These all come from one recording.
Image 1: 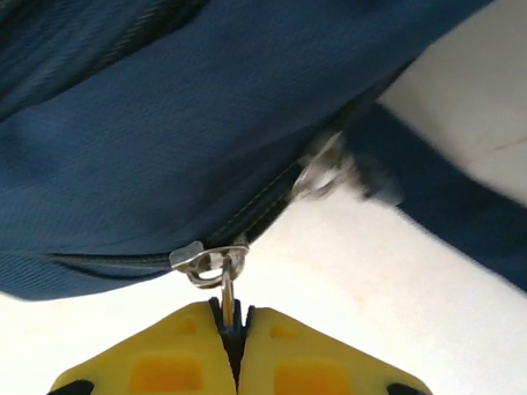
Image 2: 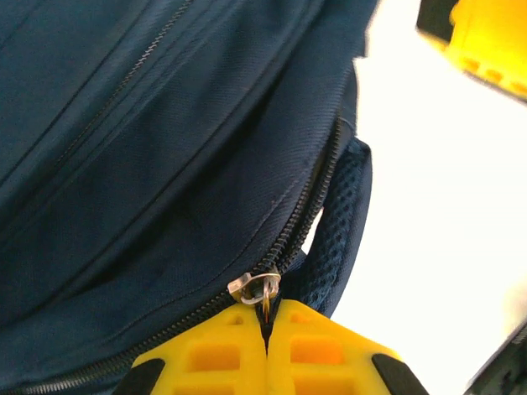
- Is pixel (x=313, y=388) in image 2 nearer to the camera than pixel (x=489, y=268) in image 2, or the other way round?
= pixel (x=313, y=388) in image 2
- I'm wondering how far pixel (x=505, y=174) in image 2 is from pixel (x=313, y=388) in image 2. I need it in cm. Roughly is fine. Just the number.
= 41
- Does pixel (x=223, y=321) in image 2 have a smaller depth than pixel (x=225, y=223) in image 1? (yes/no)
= yes
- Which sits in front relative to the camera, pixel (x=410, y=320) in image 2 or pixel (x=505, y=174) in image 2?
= pixel (x=410, y=320) in image 2
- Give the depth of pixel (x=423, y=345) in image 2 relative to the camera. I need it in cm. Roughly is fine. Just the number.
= 31
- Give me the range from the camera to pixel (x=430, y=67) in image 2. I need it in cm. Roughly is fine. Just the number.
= 31
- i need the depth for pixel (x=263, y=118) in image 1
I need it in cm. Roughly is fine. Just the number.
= 8
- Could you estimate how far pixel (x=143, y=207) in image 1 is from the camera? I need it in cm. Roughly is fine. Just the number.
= 8
